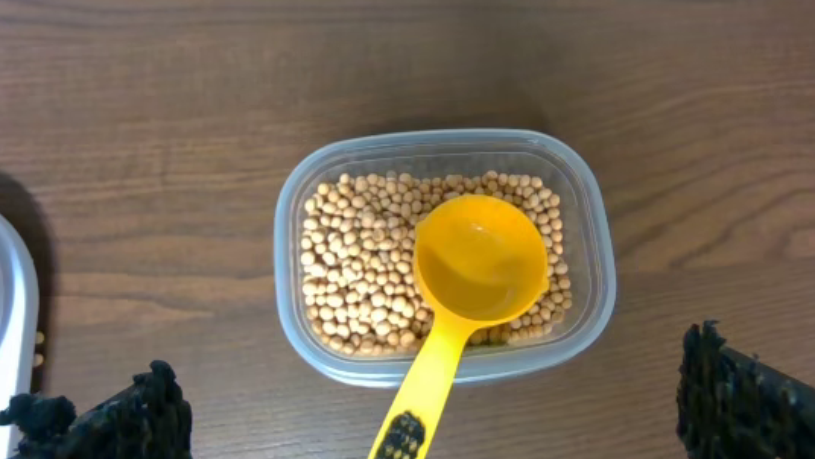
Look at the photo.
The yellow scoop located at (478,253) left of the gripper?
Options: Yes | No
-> No
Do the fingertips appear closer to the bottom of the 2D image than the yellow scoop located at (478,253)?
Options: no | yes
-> yes
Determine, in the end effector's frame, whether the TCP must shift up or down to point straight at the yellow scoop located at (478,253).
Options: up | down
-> down
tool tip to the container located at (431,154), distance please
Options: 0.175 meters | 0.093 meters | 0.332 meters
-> 0.175 meters
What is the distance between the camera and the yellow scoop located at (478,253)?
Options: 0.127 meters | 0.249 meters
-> 0.249 meters
